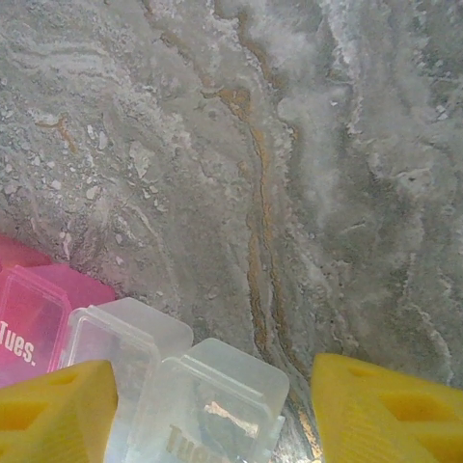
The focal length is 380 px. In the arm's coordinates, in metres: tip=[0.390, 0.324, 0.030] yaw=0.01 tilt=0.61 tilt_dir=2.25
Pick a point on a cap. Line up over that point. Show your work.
Cap: at (35, 298)
Going straight down, the gripper lands at: (212, 374)
Gap right in the picture: about -0.050 m
Gap up in the picture: about 0.018 m
Picture right, in the arm's axes = (cos(yaw), sin(yaw)) = (cos(0.01), sin(0.01)) = (1.000, 0.010)
Picture up, in the arm's axes = (-sin(yaw), cos(yaw)) = (-0.010, 1.000)
Move = gap right * picture right + gap up * picture up = -0.050 * (1.000, 0.010) + 0.018 * (-0.010, 1.000) = (-0.050, 0.017) m
Goal = tip + move = (0.390, 0.324) + (-0.050, 0.017) = (0.340, 0.341) m
Distance to move = sqrt((-0.050)^2 + 0.017^2) = 0.053 m
Already lined up (within 0.02 m)? 0.053 >= 0.02, so no
